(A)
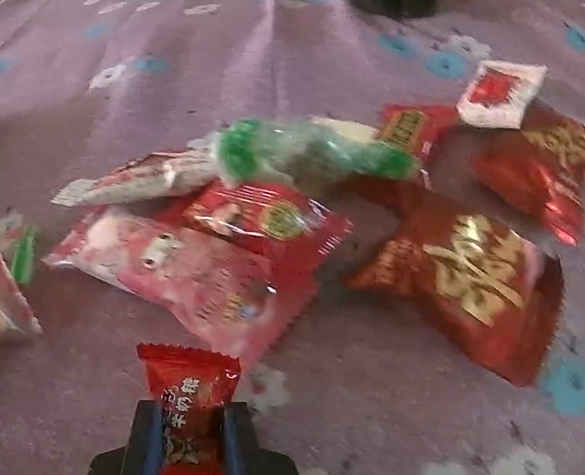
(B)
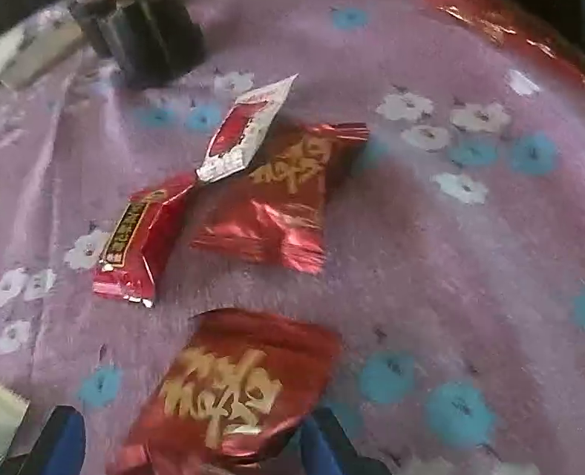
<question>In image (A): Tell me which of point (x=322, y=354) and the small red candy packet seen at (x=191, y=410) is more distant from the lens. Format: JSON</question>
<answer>{"value": "point (x=322, y=354)"}</answer>
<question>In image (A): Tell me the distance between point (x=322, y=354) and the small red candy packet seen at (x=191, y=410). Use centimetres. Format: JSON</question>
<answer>{"value_cm": 4.4}</answer>
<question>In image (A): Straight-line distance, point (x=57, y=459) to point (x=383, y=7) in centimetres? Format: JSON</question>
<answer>{"value_cm": 28.8}</answer>
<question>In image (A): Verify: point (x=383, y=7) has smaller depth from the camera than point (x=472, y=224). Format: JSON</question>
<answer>{"value": false}</answer>
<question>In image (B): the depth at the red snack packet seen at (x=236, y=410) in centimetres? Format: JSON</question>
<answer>{"value_cm": 10.9}</answer>
